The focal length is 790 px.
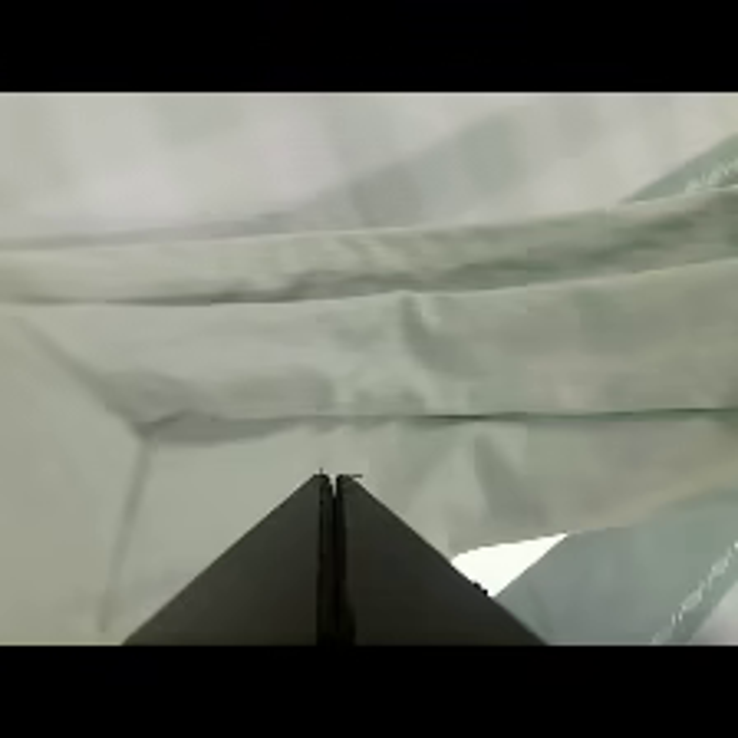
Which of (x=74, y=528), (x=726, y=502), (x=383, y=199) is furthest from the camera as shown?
(x=726, y=502)

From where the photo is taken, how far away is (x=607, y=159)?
1.559 feet

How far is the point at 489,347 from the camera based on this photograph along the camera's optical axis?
1.334 feet

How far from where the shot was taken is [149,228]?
313mm

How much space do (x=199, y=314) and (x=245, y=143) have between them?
3.15 inches

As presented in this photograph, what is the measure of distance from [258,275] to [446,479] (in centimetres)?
13.8

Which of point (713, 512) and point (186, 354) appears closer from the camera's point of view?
point (186, 354)

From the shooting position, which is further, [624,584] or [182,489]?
[624,584]

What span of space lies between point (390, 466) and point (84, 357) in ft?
0.496

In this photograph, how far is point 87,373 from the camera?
0.293 m

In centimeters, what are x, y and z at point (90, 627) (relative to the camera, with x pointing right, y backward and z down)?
(-9.1, -28.4, 8.9)

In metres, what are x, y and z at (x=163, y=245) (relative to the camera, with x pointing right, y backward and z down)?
(-0.072, -0.315, -0.054)

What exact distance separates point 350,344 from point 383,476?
6.4cm

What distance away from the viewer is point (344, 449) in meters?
0.359

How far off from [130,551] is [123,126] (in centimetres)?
16.5

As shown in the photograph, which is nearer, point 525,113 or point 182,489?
point 182,489

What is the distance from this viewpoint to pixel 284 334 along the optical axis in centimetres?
34.3

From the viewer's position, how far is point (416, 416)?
38.7 centimetres

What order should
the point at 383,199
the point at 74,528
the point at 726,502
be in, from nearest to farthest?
the point at 74,528 < the point at 383,199 < the point at 726,502

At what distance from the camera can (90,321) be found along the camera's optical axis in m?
0.296

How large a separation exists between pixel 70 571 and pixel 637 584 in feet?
1.054

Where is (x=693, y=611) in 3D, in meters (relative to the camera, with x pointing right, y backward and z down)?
(0.214, -0.484, 0.140)

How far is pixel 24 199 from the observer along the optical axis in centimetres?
28.8
